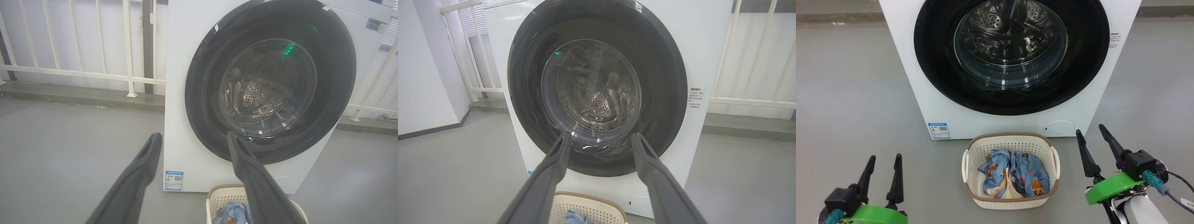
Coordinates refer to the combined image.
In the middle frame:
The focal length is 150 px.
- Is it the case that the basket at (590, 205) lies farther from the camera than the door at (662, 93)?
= yes
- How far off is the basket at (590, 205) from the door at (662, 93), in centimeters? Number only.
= 39.8
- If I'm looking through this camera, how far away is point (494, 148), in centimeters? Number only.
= 94.2
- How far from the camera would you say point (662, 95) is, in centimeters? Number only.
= 31.2
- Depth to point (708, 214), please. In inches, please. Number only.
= 20.6
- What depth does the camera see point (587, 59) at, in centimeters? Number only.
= 38.6
